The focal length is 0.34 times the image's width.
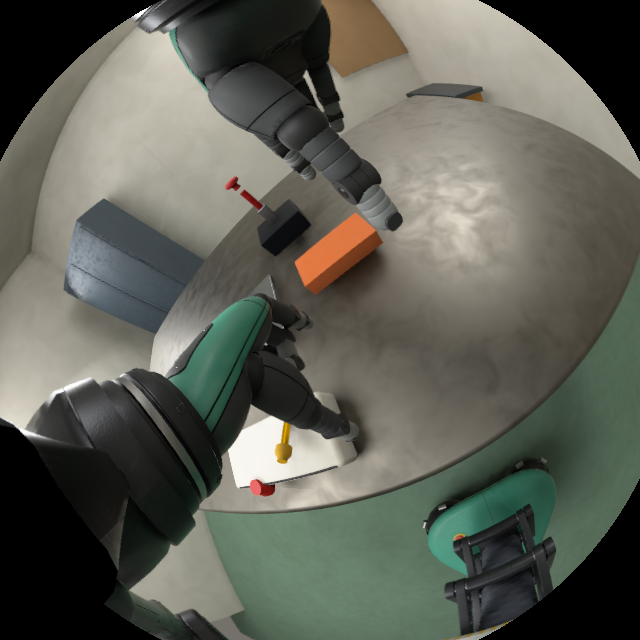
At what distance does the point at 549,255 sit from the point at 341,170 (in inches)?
12.39

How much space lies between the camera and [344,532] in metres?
0.80

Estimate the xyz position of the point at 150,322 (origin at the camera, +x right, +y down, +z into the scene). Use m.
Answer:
(-1.869, 0.028, 1.862)

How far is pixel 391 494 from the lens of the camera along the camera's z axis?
796 mm

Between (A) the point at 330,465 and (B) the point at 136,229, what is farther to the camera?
(B) the point at 136,229

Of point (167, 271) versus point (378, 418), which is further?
point (167, 271)

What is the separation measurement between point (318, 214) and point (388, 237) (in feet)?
0.72

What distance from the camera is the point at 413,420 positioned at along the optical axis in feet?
0.70

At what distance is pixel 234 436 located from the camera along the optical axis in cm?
7.3

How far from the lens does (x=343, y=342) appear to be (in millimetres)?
311

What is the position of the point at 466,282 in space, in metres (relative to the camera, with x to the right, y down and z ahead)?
(0.191, -0.049, 0.232)

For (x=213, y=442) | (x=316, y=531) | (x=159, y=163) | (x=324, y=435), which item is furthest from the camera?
(x=159, y=163)

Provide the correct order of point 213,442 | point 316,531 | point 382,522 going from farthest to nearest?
1. point 316,531
2. point 382,522
3. point 213,442

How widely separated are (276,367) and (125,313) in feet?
8.41

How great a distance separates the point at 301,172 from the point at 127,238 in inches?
84.15

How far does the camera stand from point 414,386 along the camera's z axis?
23.0 centimetres

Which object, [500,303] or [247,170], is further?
[247,170]

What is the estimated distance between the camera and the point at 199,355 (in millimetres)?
80

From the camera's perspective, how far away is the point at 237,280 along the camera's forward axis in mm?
589

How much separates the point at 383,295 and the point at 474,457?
0.97 metres

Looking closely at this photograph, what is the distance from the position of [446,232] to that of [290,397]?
31.9cm

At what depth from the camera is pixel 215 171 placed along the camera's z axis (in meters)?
1.58

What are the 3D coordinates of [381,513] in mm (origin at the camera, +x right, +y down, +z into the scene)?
(320, 1008, 768)
